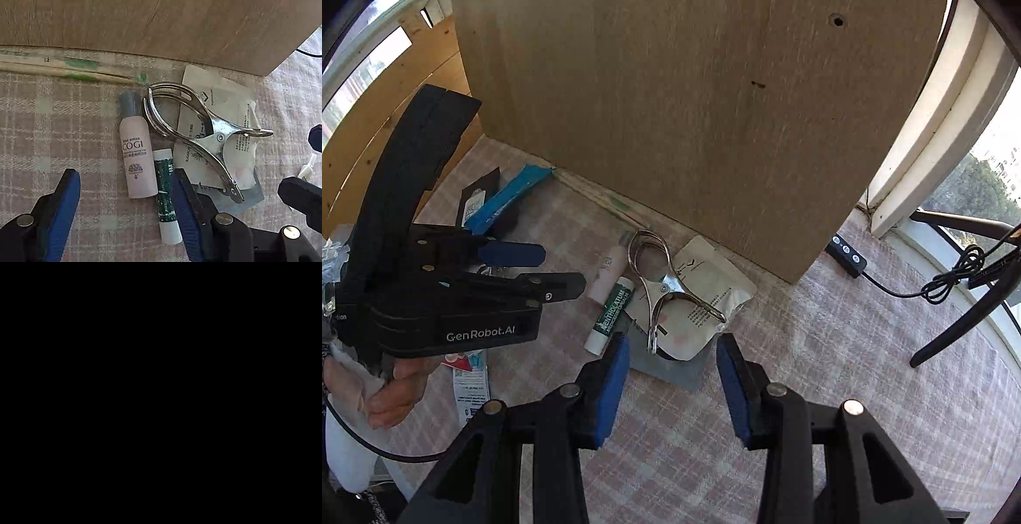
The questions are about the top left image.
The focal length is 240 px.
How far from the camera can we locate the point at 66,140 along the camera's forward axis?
0.155 metres

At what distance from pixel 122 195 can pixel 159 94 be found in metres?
0.080

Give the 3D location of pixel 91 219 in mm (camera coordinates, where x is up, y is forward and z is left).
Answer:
(-63, 153, 47)

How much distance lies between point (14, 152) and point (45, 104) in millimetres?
42

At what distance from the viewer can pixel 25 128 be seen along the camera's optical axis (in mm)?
145

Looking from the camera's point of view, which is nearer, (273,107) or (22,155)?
(22,155)

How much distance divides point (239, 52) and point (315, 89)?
0.615ft

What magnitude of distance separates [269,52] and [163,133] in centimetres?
11.9

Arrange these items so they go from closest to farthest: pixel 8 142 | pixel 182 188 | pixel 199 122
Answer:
pixel 182 188, pixel 8 142, pixel 199 122

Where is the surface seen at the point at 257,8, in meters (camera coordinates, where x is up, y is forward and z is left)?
(0.080, 0.134, -0.069)

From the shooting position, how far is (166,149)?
0.163 metres

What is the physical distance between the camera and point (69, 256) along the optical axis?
142 mm

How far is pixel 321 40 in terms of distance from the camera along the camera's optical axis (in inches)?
12.97

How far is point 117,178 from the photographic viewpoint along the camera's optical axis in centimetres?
16.5

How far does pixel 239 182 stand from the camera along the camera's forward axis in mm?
188

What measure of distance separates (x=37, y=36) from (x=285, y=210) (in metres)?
0.286

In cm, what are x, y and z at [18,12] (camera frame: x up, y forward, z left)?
(7.2, 11.1, 8.6)

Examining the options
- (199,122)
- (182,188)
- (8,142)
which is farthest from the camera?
(199,122)

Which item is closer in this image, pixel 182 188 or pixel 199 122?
pixel 182 188

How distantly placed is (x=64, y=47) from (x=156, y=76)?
0.243 feet

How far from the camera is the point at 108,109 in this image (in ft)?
0.557

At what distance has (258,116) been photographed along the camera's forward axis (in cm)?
22.5

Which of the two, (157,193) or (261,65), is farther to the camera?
(261,65)
